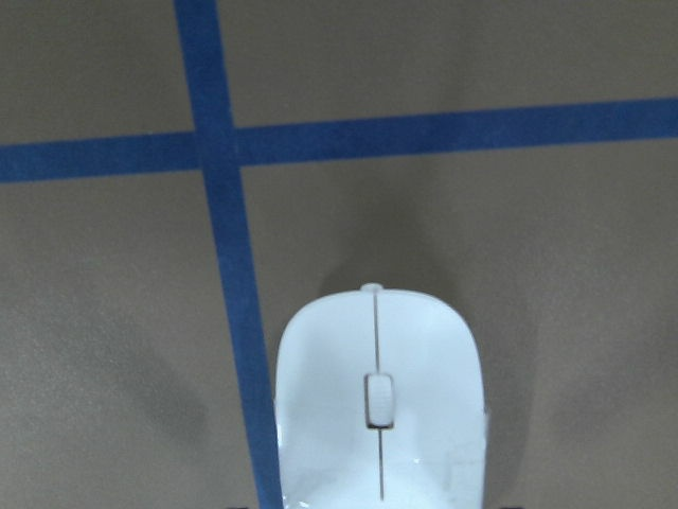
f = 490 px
[request] Which one is deeper in the image, the point at <117, 390> or the point at <167, 57>?
[reply] point at <117, 390>
[request] Let me check the distance from the point at <384, 257> to the point at <36, 297>. Report lengths in cm.
[reply] 10.3
[request] How much more depth does the point at <36, 297> have than the point at <270, 17> (cm)?
[reply] 2.8
[request] What's the z-distance of the point at <451, 75> from the camera (cm)?
[reply] 12.1
[request] Could you estimate how far the point at <384, 257> is from the camera (cm)?
[reply] 13.9
